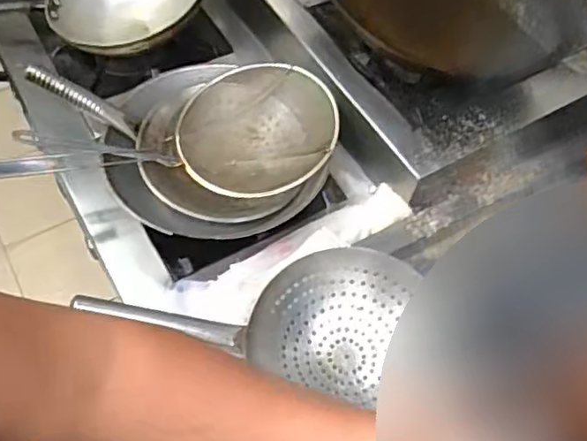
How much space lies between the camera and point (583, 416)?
0.84 m

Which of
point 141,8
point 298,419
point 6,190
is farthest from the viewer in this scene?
point 6,190

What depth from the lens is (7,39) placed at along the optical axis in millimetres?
1047

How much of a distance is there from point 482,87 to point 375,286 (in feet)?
1.13

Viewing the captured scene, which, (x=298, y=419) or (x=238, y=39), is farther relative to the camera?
(x=238, y=39)

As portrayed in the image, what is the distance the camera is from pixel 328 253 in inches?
30.86

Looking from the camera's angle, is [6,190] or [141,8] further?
[6,190]

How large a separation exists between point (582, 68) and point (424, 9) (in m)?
0.31

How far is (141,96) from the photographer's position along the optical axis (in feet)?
3.02

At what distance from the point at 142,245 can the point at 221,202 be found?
0.18m

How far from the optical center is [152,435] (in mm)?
367

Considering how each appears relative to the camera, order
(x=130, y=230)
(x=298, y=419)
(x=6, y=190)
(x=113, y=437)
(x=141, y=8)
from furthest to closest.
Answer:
(x=6, y=190) → (x=141, y=8) → (x=130, y=230) → (x=298, y=419) → (x=113, y=437)

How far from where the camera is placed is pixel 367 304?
0.78 m

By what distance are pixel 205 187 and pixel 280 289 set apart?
0.638 ft

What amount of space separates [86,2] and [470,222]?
29.90 inches

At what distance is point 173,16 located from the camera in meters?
1.04

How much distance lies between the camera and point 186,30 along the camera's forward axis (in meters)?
1.10

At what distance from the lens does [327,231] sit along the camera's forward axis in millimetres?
835

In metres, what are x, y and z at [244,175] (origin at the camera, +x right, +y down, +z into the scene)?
(-0.072, -0.065, 0.871)

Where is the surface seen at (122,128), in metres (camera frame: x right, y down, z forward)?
(-0.247, -0.132, 0.866)

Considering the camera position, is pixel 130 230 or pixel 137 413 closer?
pixel 137 413

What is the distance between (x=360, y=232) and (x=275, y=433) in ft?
1.50

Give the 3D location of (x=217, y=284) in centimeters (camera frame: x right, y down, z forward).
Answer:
(-10.5, 8.8, 82.3)
